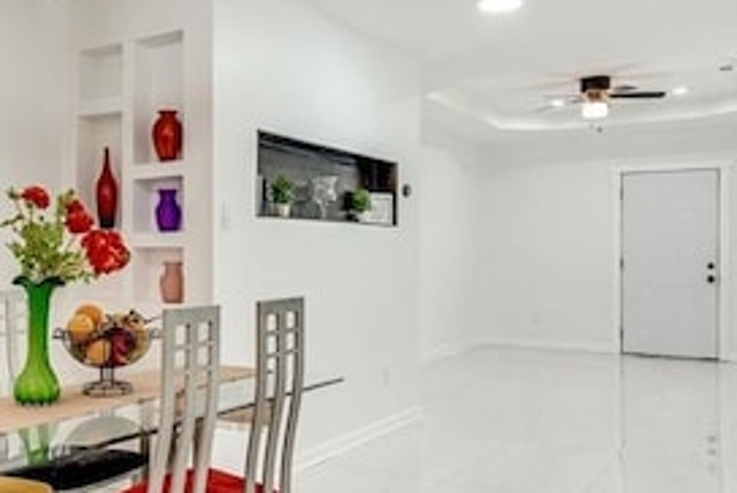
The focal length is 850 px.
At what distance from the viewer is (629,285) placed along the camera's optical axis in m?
9.96

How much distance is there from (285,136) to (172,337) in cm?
269

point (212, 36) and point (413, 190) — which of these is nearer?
point (212, 36)

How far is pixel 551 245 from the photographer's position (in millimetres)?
10249

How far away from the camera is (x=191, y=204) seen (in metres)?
3.83

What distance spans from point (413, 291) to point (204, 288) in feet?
7.77

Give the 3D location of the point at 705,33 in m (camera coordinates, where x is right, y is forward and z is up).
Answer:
(1.96, 5.76, 1.28)

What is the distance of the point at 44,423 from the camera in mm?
2059

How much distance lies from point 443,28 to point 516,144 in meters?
5.16

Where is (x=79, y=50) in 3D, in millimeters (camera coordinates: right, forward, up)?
(-1474, 4175, 1015)

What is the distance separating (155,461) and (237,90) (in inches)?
97.7

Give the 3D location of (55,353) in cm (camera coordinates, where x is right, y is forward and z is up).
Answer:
(-154, 398, -53)

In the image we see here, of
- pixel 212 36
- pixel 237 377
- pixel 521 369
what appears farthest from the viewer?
pixel 521 369

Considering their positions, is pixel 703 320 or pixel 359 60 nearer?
pixel 359 60

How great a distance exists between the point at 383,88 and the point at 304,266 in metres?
1.56

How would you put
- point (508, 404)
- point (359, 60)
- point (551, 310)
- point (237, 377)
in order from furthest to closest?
1. point (551, 310)
2. point (508, 404)
3. point (359, 60)
4. point (237, 377)

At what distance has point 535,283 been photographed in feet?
33.8

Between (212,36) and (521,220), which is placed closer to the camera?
(212,36)

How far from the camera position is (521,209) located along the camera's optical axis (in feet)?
34.0

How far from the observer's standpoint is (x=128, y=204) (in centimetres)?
400

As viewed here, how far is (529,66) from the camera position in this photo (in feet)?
21.1

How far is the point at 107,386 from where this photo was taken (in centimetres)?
248

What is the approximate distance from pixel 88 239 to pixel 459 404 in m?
4.85
